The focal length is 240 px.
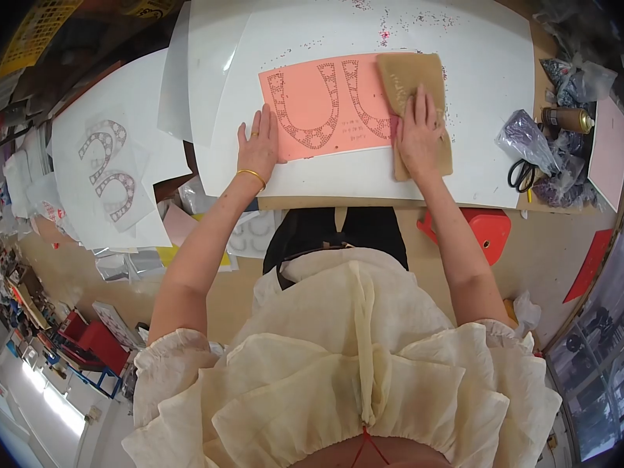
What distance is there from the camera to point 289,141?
1.603 ft

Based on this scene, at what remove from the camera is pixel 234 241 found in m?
1.36

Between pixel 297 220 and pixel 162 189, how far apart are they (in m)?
0.52

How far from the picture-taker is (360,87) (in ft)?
1.37

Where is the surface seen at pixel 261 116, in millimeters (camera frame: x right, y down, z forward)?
(-106, -246, 448)

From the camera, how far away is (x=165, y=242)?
0.66 meters

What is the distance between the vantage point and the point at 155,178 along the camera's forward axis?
0.56 metres

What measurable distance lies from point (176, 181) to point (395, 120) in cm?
69.5

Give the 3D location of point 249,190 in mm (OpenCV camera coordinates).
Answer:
(-109, -76, 400)

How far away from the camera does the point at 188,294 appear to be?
0.30m

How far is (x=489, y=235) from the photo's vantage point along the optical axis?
0.87 m

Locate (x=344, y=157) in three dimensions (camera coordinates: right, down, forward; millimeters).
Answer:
(70, -166, 496)

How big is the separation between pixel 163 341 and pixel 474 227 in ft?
3.67

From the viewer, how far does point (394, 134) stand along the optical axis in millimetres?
445

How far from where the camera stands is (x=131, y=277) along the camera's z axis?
1695 mm

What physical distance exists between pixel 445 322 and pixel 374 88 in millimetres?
444

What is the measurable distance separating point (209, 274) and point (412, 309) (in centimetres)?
28.7
